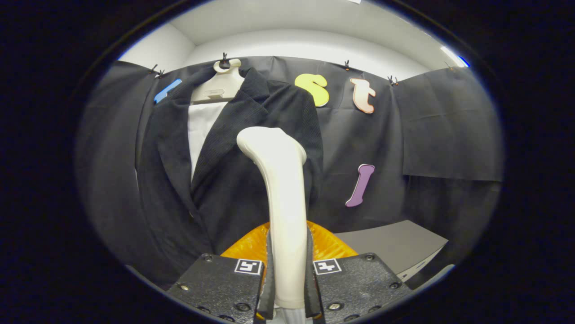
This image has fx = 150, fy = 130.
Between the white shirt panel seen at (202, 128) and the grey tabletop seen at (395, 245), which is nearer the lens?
The white shirt panel sits closer.
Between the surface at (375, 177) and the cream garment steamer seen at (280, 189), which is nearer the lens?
The cream garment steamer seen at (280, 189) sits closer.
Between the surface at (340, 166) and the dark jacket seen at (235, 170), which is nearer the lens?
The dark jacket seen at (235, 170) sits closer.
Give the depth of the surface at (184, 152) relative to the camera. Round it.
Roughly 22 cm from the viewpoint.
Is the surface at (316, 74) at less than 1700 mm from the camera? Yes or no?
yes
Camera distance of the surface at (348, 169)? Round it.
It's 76 cm away.
